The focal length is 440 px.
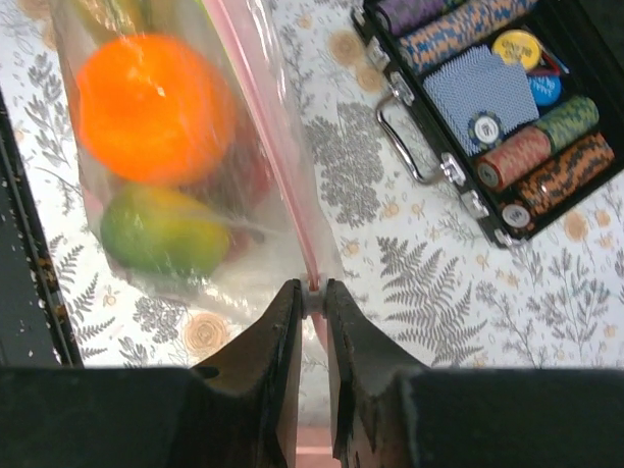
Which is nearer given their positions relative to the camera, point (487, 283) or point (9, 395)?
point (9, 395)

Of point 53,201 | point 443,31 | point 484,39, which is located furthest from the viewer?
point 484,39

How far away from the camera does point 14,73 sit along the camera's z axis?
410mm

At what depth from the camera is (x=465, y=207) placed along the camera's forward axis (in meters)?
0.467

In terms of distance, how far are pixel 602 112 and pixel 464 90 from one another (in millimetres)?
159

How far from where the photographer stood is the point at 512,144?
43.9 centimetres

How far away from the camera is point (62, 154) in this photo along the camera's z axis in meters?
0.408

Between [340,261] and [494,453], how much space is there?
0.405m

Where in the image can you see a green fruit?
(161, 230)

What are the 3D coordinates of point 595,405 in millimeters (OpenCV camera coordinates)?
(21, 12, 32)

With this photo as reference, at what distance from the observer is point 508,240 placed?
43.0 cm

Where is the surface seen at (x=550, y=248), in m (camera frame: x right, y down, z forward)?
(0.261, 0.016, 0.478)

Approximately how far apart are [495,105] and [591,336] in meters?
0.273

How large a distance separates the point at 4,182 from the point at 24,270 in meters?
0.083

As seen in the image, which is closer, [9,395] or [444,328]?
[9,395]

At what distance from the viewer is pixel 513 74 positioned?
18.34 inches

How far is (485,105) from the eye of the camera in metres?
0.456

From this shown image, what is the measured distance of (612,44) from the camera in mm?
469
